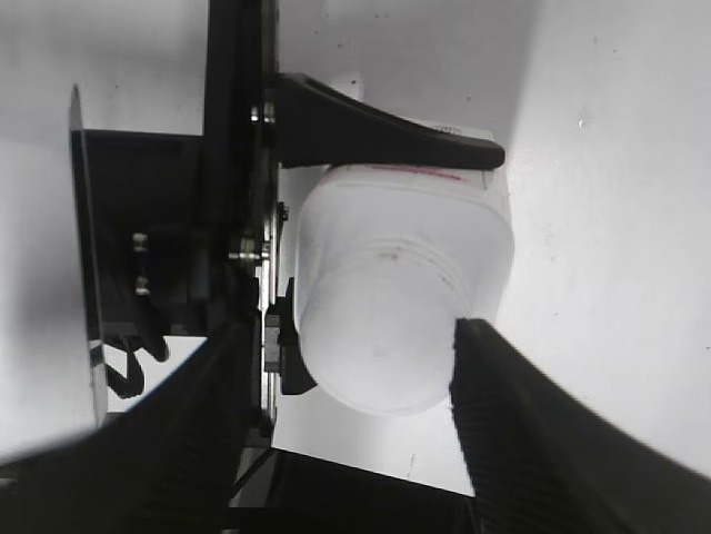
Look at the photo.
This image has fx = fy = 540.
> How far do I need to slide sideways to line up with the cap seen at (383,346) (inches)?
Right by 0.3 inches
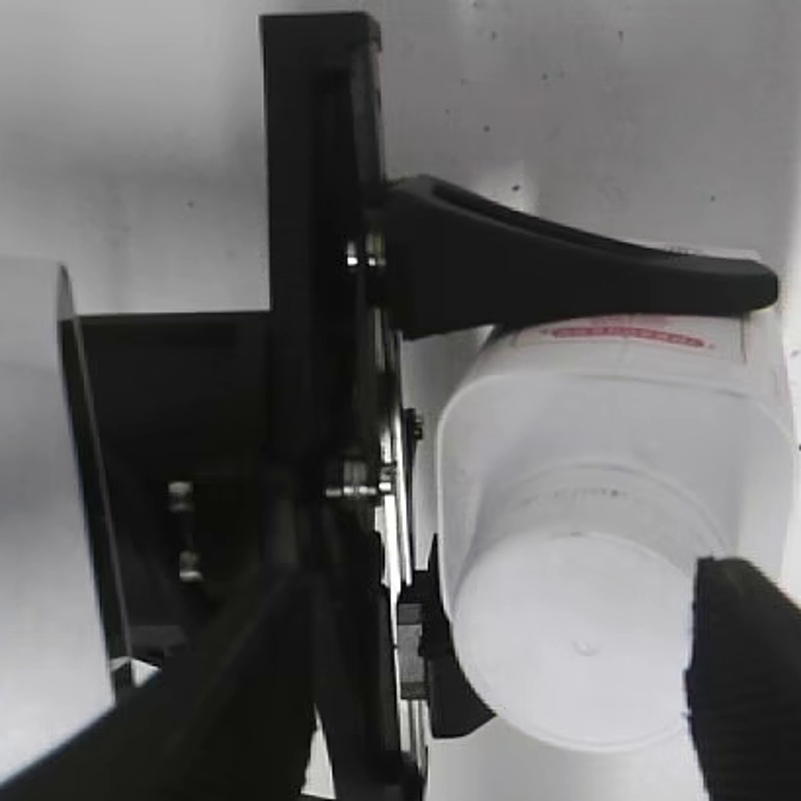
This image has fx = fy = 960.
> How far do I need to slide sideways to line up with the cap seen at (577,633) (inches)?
Right by 0.4 inches
